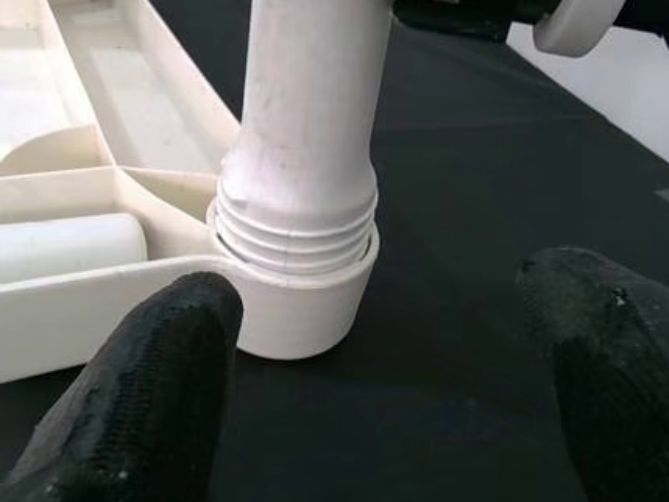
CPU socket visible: N.
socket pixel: 298,292
